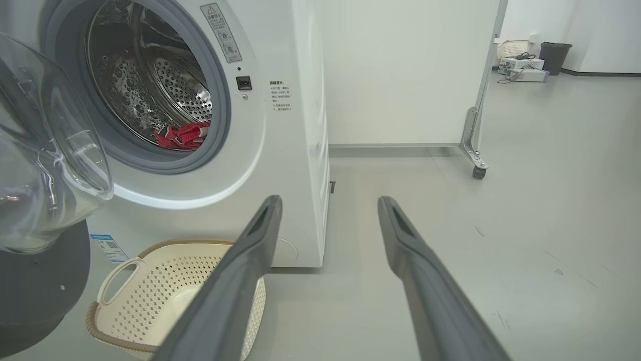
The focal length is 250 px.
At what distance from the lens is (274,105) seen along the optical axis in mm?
388

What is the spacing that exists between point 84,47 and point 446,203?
3.339 feet

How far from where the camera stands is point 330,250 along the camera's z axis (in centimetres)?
70.4

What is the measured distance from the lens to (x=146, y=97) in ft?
2.341

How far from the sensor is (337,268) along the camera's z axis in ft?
2.122

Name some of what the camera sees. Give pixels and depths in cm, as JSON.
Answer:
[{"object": "washing machine", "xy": [280, 151], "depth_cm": 43.4}, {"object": "steel drum", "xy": [145, 75], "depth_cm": 71.4}]

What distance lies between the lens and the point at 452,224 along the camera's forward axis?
0.765m

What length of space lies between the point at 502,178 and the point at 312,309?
925mm

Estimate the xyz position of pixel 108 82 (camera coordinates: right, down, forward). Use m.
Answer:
(-0.541, -0.309, 0.609)

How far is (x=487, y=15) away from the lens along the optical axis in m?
0.821

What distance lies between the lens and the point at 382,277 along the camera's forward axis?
0.617 m

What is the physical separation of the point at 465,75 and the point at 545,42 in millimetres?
3442

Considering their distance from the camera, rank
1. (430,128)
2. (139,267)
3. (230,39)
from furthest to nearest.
(430,128) → (139,267) → (230,39)

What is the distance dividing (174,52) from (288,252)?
687 millimetres

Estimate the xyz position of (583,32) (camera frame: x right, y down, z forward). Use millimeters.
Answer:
(3258, -2111, 2774)

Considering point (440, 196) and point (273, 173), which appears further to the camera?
point (440, 196)

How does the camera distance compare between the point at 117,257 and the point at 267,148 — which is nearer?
the point at 267,148

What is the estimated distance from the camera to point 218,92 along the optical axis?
15.43 inches
